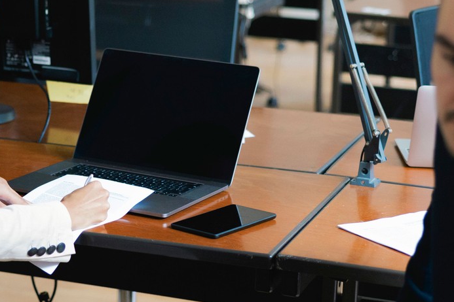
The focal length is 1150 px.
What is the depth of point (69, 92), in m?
2.854
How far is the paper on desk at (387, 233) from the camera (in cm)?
193.5
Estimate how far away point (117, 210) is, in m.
2.078
